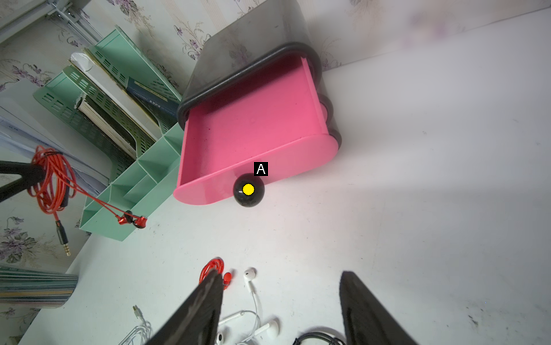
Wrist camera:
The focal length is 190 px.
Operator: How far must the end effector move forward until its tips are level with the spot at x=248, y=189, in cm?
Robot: 9.2 cm along the approach axis.
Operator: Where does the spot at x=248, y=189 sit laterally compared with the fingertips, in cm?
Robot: About 2.8 cm to the left, I think.
